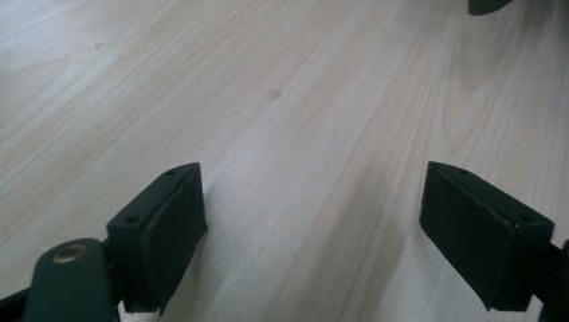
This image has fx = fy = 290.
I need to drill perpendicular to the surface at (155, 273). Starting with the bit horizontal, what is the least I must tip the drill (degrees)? 11 degrees.
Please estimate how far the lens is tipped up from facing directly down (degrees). 28 degrees.
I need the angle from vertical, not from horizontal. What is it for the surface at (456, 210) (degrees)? 4 degrees.
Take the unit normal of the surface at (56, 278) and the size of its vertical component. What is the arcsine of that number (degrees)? 49 degrees.
